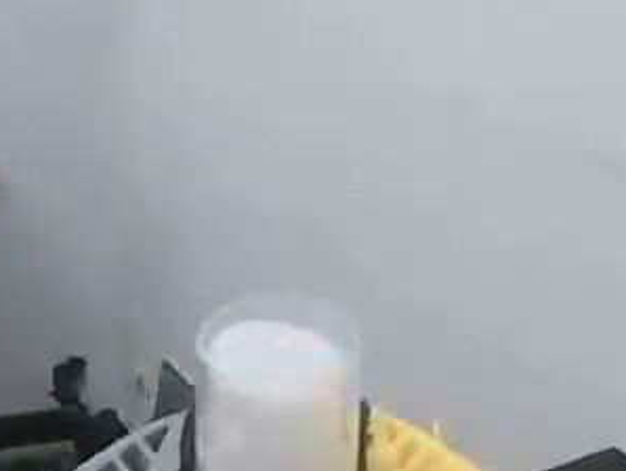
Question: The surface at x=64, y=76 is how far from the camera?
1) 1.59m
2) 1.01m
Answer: 1

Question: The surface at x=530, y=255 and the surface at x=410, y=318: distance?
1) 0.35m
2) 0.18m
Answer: 2

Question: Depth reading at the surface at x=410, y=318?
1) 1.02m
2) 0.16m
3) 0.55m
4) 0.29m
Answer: 1

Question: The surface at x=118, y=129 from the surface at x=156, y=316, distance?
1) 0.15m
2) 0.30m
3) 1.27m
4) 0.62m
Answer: 2

